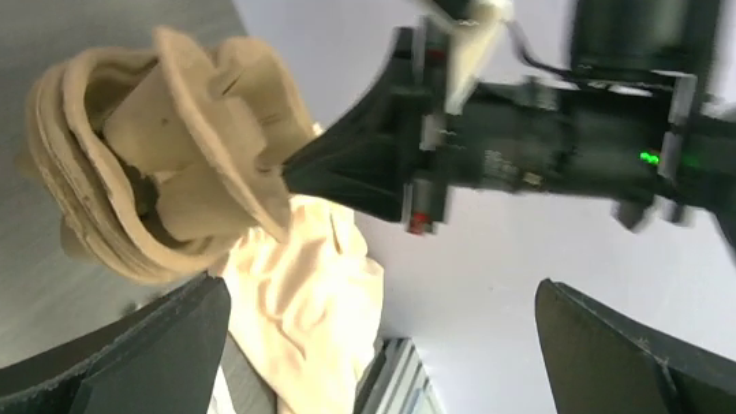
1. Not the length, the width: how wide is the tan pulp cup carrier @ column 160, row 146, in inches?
about 4.1 inches
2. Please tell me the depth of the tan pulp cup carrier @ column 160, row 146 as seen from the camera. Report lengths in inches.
about 9.0 inches
